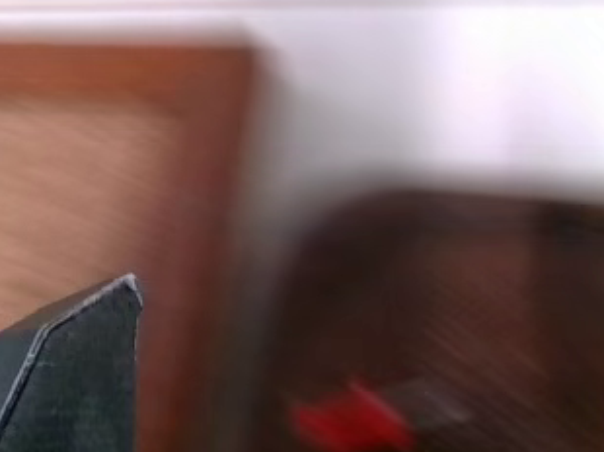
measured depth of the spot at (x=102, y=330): 3.5 in.
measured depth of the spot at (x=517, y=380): 6.3 in.
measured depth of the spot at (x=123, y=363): 3.7 in.
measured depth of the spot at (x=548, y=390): 6.2 in.
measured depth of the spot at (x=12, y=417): 2.7 in.
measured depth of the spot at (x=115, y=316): 3.7 in.
